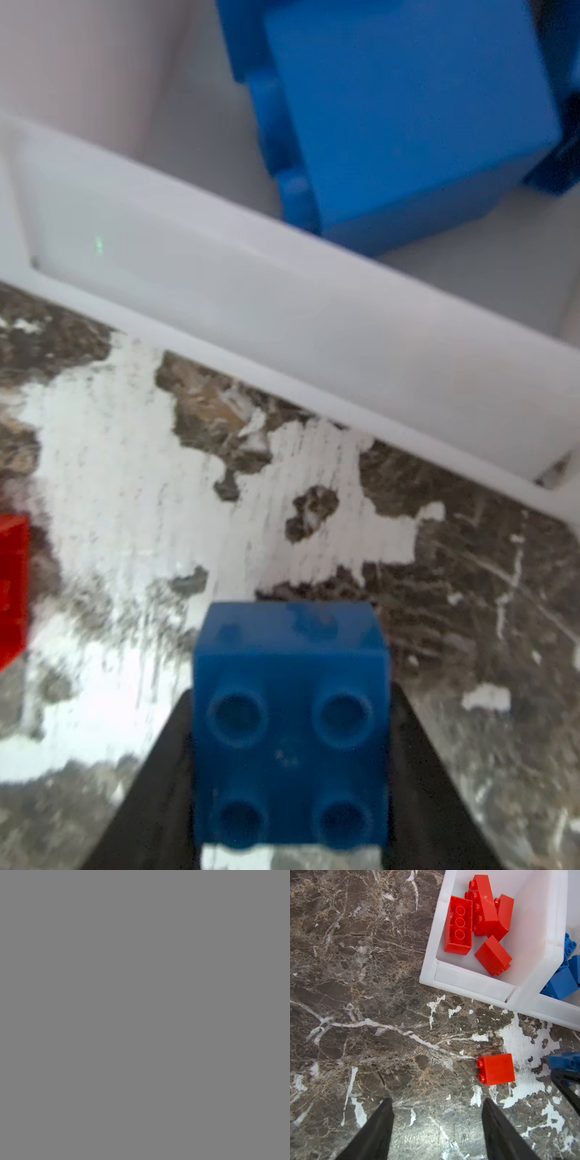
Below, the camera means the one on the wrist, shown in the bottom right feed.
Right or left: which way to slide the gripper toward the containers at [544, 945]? right
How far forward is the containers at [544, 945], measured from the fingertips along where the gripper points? about 11.0 cm
